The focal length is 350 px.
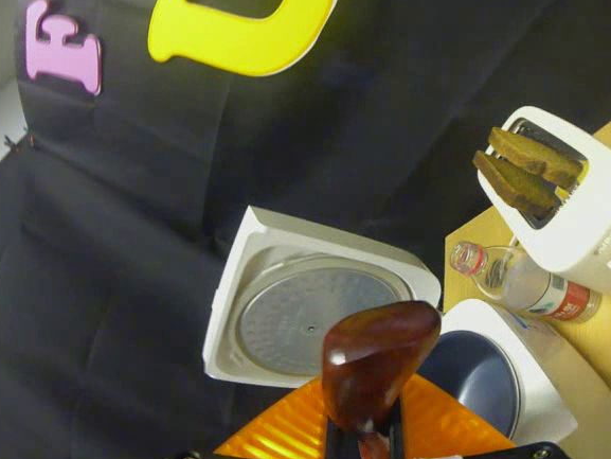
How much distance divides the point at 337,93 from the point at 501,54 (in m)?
0.252

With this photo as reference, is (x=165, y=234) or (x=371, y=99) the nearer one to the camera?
(x=371, y=99)

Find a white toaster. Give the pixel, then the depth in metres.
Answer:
[594,210], 0.187 metres

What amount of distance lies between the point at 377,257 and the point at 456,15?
14.45 inches

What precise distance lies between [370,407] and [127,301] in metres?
0.940

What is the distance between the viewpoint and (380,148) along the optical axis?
1.730 ft

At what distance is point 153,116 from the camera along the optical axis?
608mm

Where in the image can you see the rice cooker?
(527, 390)

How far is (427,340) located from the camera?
0.080m

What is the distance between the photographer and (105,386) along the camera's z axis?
740 millimetres

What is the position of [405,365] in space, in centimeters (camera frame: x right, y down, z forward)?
(2.5, 4.1, 8.1)

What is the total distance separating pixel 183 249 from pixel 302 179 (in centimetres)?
38.0

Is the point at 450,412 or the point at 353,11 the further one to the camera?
the point at 353,11

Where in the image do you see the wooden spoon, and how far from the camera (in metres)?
(372, 358), 0.079 metres

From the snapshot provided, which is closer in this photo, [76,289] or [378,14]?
[378,14]

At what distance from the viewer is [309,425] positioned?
3.70 inches

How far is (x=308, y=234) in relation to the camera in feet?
0.888

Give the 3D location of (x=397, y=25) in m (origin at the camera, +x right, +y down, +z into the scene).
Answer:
(0.111, -0.309, 0.365)

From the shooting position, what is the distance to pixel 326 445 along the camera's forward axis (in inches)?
3.24

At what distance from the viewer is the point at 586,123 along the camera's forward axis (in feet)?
1.158

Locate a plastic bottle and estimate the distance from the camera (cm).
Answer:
(521,281), 25.5 cm
